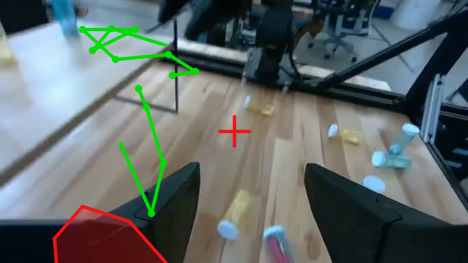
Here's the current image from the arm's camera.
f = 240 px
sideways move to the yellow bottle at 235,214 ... Left: 1cm
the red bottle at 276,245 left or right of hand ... Right
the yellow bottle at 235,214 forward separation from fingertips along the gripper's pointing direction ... 17cm
